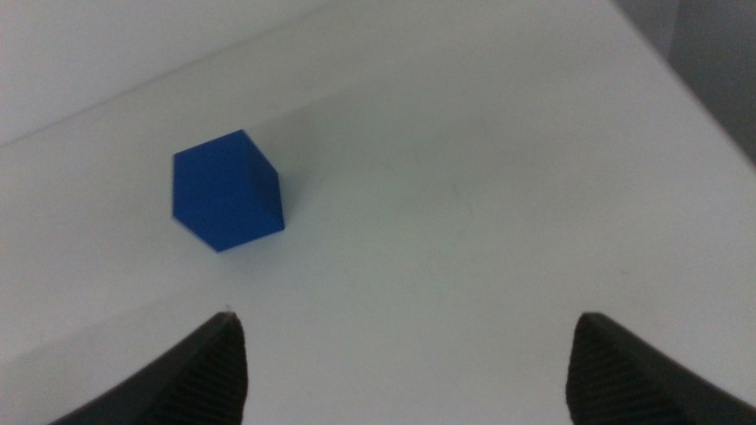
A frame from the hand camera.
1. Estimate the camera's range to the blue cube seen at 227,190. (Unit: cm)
32.9
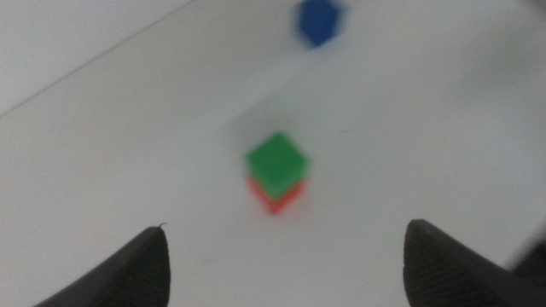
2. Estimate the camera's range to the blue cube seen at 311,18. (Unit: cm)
57.5
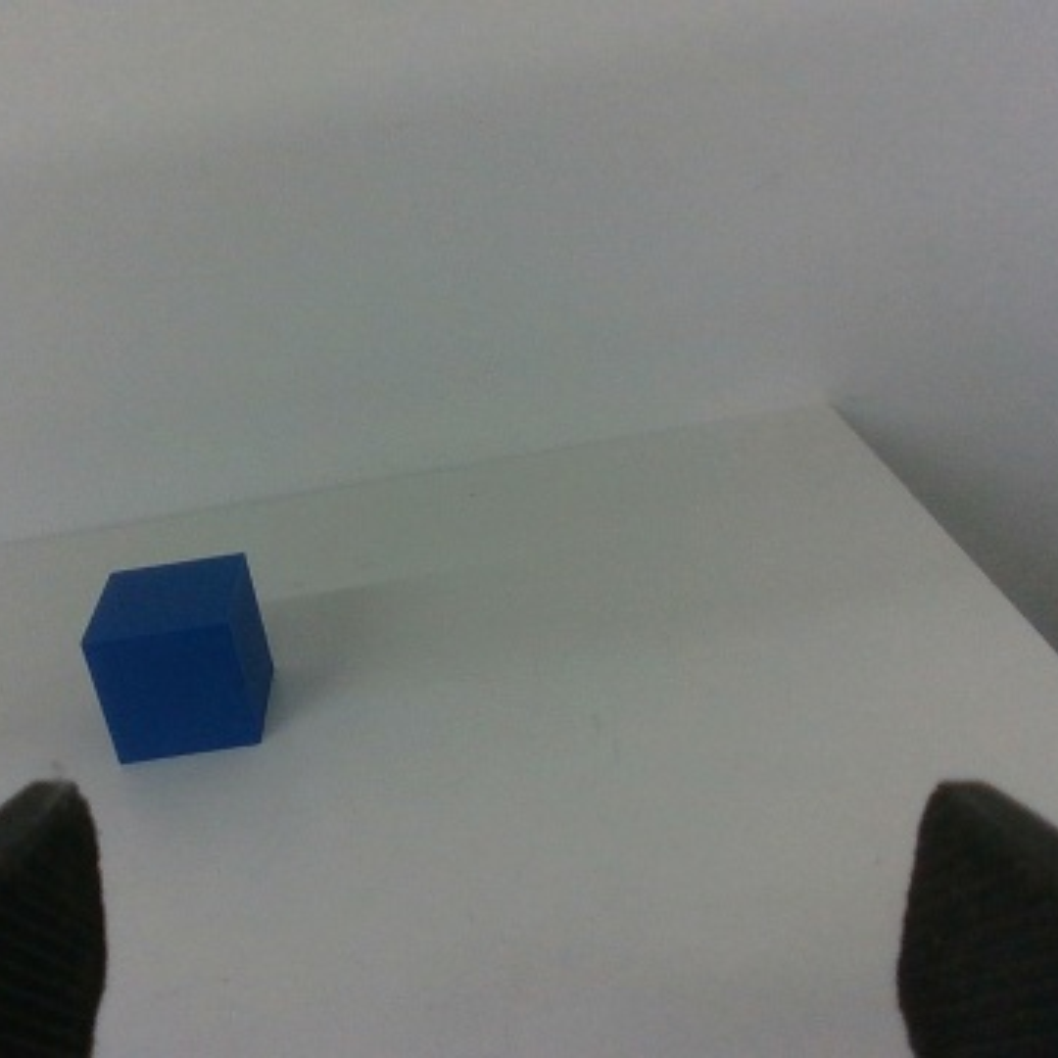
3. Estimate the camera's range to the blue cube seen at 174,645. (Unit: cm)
44.3
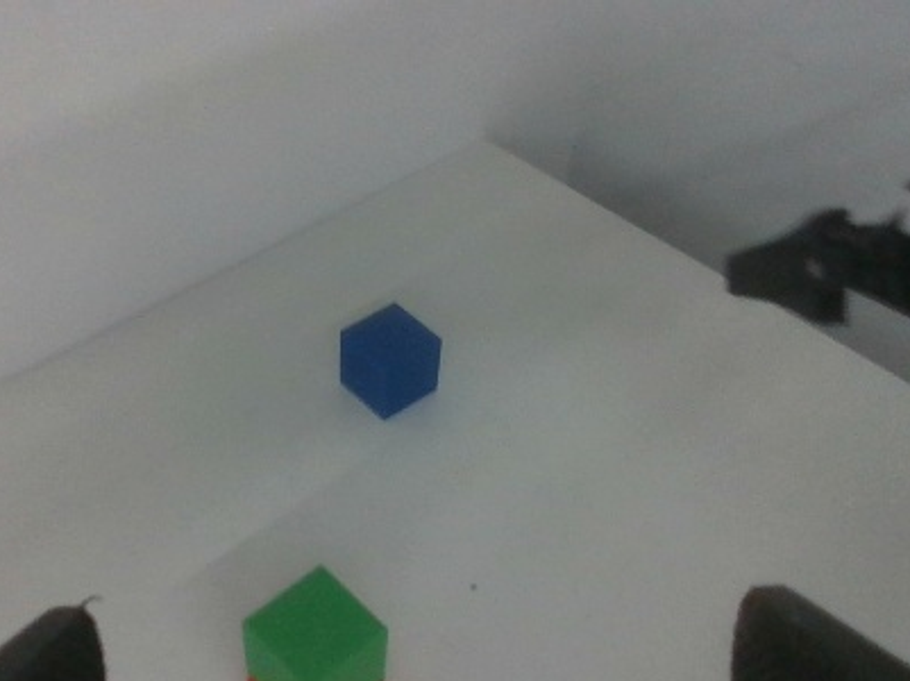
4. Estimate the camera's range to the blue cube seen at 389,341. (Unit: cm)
70.8
